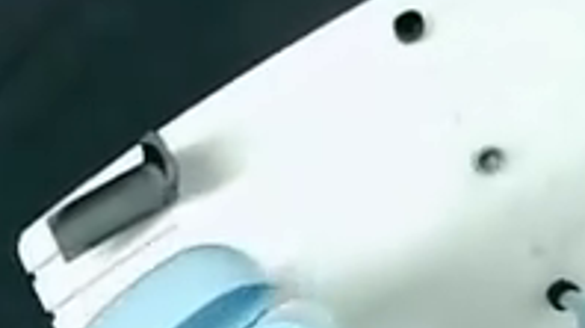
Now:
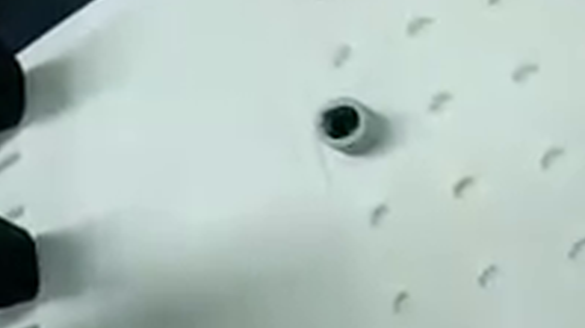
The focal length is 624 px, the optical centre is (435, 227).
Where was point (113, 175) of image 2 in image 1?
[301, 225]
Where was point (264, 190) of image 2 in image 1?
[435, 208]
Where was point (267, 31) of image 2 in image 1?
[403, 106]
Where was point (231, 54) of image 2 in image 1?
[380, 125]
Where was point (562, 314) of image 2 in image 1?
out of view
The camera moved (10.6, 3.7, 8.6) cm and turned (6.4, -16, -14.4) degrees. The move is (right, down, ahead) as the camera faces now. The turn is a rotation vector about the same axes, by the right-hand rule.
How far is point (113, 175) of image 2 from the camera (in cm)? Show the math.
In image 1: (301, 225)
Lens distortion: too large to triangulate
Depth by eye ≈ 16.2 cm
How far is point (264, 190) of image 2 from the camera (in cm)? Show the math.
In image 1: (435, 208)
Lens distortion: small
Without the rotation = (435, 208) rotated by (-6.4, 16, 14.4) degrees = (608, 301)
Shift in x = 608 - 264 = 344 px
Pixels from centre = 608 - 435 = 173 px
Depth = (focal length * move right - pixels from centre * move ahead) / shift = (624 * 10.6 - 173 * 8.6) / 344 = (6614.4 - 1487.8) / 344 = 5126.6 / 344 = 14.9 cm
